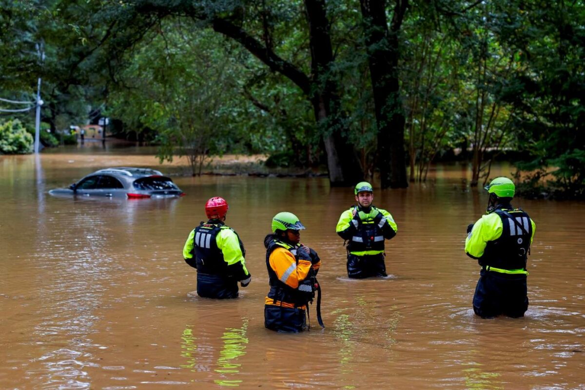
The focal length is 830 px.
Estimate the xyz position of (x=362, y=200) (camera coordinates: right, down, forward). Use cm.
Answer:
(86, 7, 1026)

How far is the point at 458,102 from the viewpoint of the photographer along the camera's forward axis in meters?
29.3

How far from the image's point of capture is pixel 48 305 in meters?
9.40

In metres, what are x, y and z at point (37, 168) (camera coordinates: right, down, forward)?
(-12.66, -1.31, 41.28)

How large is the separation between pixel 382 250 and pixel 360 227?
56cm

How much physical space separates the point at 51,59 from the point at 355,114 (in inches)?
485

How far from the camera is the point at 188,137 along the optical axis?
114 ft

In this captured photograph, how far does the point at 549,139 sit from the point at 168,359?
16817 millimetres

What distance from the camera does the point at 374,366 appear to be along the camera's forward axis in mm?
6703

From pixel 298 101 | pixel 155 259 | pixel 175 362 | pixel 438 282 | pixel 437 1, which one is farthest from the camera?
pixel 298 101

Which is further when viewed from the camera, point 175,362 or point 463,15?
point 463,15

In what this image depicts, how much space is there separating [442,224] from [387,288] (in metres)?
7.20

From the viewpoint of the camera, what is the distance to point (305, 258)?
7504 millimetres

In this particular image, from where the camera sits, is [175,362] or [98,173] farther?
[98,173]

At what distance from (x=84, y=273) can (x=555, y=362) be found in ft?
22.9

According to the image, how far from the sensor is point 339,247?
14000mm

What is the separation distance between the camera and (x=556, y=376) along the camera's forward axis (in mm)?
6387

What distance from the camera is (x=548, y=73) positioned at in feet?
68.8

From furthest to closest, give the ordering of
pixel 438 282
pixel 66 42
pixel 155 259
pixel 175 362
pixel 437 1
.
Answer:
pixel 66 42, pixel 437 1, pixel 155 259, pixel 438 282, pixel 175 362

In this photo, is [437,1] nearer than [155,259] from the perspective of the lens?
No

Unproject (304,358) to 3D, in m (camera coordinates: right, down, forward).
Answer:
(0.10, 1.37, 6.99)

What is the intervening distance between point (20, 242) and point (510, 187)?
1012 cm

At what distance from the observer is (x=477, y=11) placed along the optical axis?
26.8 metres
